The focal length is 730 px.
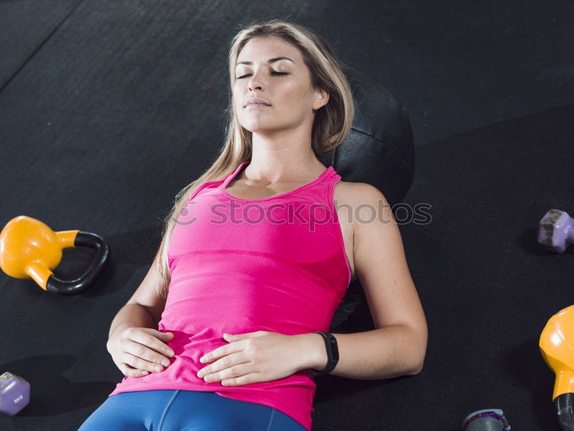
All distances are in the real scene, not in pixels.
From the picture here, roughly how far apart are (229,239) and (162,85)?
5.45ft

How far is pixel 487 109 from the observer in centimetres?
262

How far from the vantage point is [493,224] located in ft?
7.25

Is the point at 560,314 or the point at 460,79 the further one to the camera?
the point at 460,79

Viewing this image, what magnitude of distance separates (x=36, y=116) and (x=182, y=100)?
67 cm

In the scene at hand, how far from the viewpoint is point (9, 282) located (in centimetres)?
246

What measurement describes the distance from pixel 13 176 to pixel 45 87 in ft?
2.03

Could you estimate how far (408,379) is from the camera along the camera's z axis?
6.09 ft

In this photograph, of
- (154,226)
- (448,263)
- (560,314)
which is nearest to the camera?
(560,314)

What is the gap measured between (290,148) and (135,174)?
1008 mm

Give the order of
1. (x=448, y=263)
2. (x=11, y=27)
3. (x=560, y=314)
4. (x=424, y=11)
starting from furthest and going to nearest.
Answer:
(x=11, y=27), (x=424, y=11), (x=448, y=263), (x=560, y=314)

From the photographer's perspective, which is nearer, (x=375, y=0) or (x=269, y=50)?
(x=269, y=50)

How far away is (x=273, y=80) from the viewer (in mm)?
1895

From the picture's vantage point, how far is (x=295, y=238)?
67.2 inches

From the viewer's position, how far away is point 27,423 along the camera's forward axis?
197 centimetres

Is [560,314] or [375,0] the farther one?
[375,0]

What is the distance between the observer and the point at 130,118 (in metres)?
3.07

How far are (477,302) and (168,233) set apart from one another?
2.83 feet

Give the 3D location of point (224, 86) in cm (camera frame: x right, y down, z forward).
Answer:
(-26, -55, 309)

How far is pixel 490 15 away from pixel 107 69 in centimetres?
172

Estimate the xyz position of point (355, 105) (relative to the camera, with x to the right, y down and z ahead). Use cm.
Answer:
(19, -31, 205)

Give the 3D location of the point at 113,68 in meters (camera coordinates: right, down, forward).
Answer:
(-0.80, -0.68, 3.37)

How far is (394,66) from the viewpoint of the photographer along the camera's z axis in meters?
2.93
